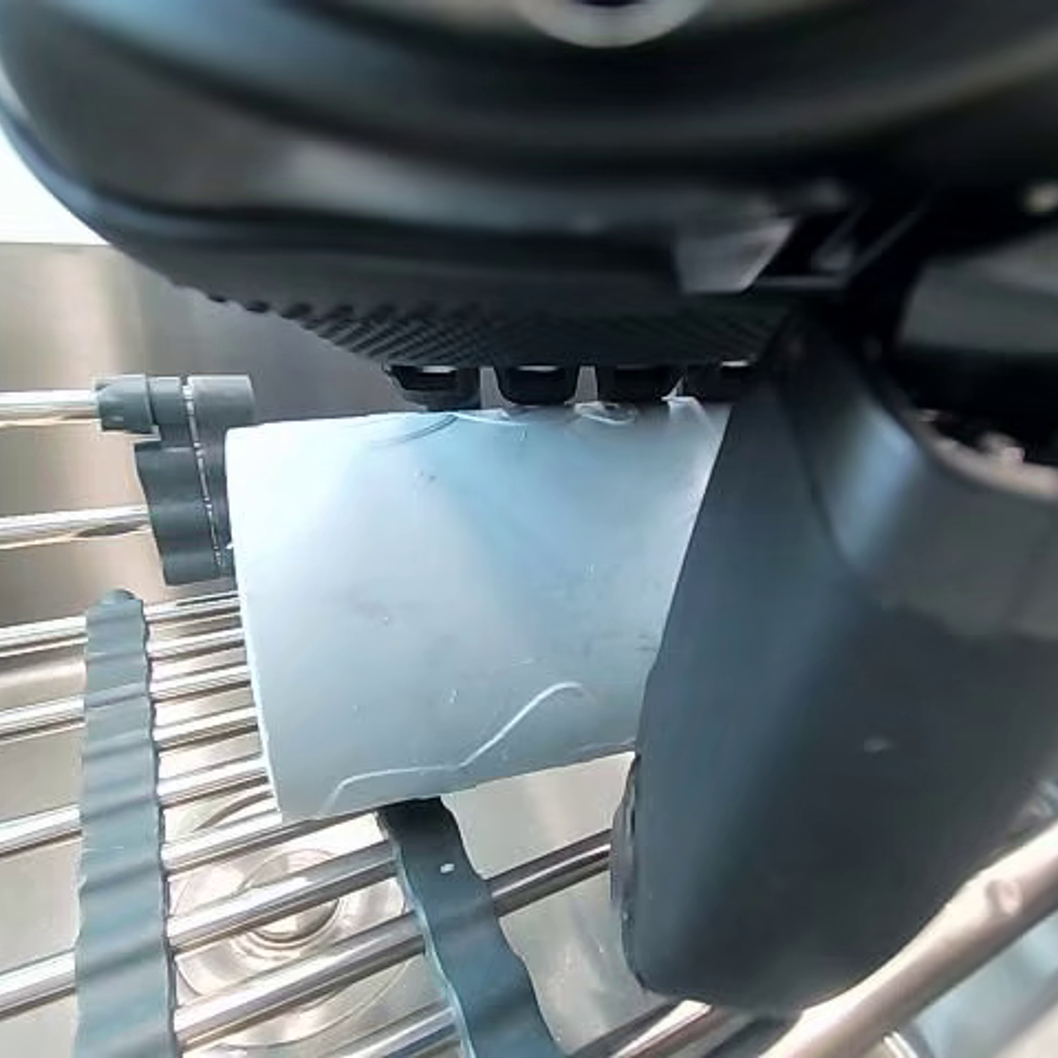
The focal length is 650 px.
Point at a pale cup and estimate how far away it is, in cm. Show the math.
Position in the image: (439, 596)
Edge pixels: (474, 412), (508, 776)
Size in the image = sqrt((508 - 474)^2 + (776 - 412)^2) = 366 px
Real size ≈ 5.2 cm
Distance from the camera = focal length * real size / size in the image = 650 * 5.2 / 366 = 9.2 cm
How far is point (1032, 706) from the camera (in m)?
0.048
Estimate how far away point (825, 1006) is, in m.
0.078
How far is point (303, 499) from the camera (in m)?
0.084
